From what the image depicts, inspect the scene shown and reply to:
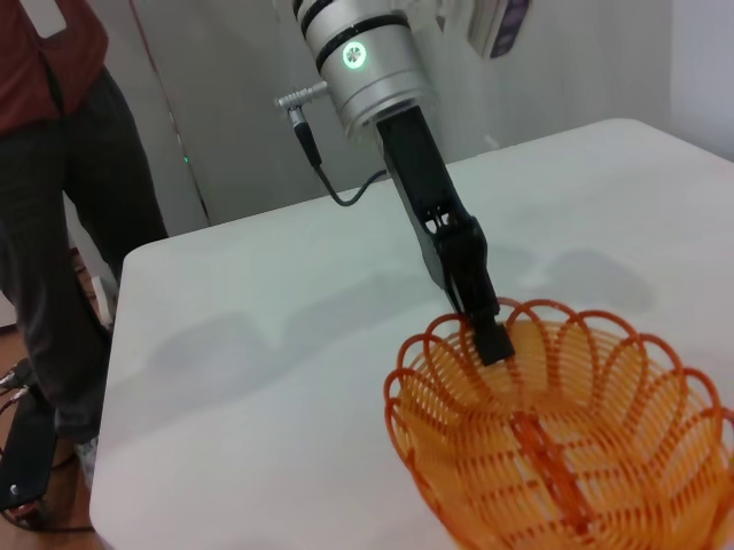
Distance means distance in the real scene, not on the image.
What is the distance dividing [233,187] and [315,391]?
1665mm

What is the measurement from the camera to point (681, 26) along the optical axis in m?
0.752

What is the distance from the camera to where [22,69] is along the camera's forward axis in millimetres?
1063

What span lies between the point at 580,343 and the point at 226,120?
170.2 cm

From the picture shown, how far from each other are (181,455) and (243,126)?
1.646m

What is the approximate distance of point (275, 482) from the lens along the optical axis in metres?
0.419

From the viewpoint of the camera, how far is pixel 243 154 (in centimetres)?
202.6

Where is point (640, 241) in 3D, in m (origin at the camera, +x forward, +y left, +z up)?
(0.589, -0.224, 0.030)

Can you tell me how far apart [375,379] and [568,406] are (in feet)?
0.446

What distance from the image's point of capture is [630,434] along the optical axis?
38.7 cm

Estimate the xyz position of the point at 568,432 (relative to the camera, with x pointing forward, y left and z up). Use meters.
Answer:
(0.398, -0.110, -0.089)

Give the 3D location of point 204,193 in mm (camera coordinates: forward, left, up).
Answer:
(2067, 505, 250)

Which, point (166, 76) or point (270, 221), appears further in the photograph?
point (166, 76)

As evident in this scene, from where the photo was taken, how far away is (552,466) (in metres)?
0.379

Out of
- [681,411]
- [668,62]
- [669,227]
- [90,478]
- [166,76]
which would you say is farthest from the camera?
[166,76]

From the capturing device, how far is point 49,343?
130.3cm

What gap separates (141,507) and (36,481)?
1100 millimetres

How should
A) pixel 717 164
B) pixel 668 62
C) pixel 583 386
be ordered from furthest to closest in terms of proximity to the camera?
pixel 668 62, pixel 717 164, pixel 583 386

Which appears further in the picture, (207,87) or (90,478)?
(207,87)

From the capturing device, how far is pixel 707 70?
2.389 feet

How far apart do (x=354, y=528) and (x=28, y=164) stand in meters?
0.967

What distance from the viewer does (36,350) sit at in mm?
1305

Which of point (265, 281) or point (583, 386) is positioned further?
point (265, 281)
